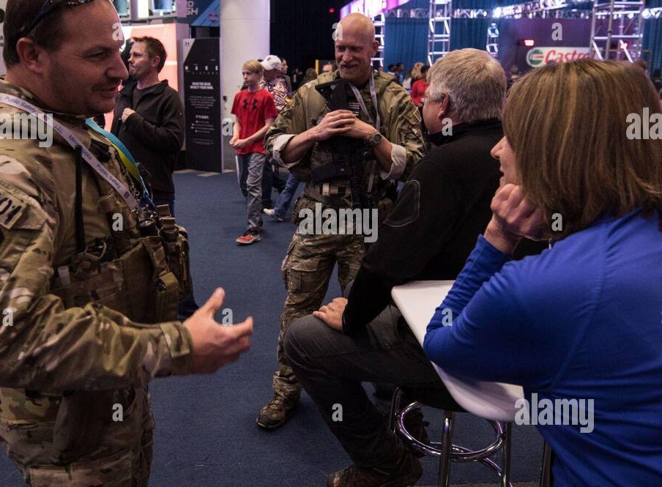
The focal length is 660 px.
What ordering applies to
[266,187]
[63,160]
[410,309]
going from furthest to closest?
[266,187]
[410,309]
[63,160]

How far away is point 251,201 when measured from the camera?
20.1ft

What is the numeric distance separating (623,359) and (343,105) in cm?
194

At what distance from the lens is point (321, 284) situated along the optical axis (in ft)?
9.33

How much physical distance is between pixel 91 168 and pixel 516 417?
3.19 ft

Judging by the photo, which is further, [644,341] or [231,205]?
[231,205]

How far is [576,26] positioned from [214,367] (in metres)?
10.3

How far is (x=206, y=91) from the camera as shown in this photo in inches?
375

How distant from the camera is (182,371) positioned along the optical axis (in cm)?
108

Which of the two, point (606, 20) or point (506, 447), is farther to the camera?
point (606, 20)

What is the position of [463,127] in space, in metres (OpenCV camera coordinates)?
(0.41, -0.36, 2.05)

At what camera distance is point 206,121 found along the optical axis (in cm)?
990

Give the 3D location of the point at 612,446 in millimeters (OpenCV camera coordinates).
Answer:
(450, 324, 1046)

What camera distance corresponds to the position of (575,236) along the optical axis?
3.63ft

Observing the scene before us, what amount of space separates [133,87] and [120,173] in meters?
2.69

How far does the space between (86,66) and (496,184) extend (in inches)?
45.5

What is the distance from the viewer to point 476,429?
9.63 feet

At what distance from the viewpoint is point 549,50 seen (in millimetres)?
9610

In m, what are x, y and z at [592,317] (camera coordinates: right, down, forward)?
(0.41, 0.12, 1.02)

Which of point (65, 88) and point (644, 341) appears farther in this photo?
point (65, 88)

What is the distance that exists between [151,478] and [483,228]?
156cm

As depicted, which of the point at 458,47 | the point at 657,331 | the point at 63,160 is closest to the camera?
the point at 657,331

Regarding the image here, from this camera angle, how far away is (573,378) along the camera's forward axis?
108 cm
